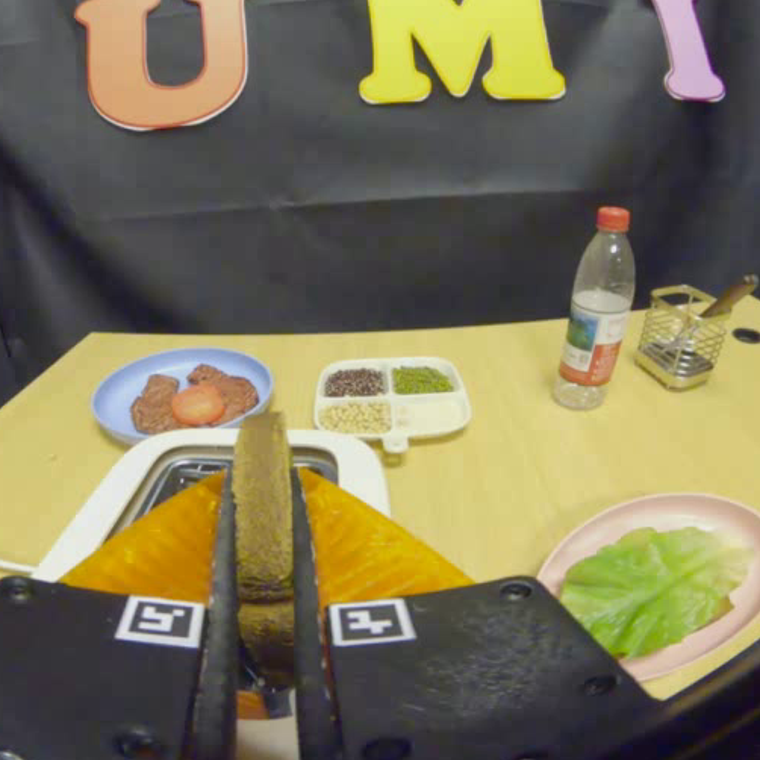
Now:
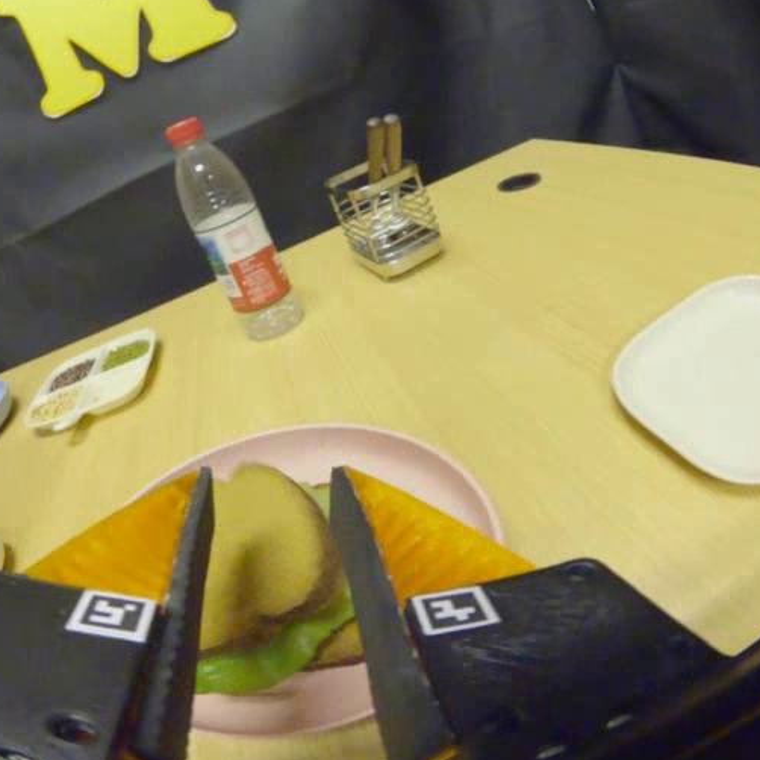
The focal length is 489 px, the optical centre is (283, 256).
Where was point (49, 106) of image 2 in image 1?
[367, 89]
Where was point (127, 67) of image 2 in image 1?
[458, 86]
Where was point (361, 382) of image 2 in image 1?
[665, 467]
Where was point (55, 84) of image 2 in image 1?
[382, 69]
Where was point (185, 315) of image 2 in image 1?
[470, 354]
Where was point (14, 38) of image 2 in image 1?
[353, 5]
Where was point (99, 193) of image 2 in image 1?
[391, 197]
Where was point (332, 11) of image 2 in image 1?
[646, 114]
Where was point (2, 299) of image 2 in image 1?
[234, 262]
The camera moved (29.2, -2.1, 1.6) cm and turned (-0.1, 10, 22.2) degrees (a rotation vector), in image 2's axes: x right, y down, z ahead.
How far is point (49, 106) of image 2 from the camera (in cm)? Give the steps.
Same point in image 1: (367, 89)
Lens distortion: too large to triangulate
Depth by eye ≈ 71.4 cm
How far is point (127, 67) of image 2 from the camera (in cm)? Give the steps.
Same point in image 1: (458, 86)
Lens distortion: too large to triangulate
Depth by eye ≈ 72.7 cm
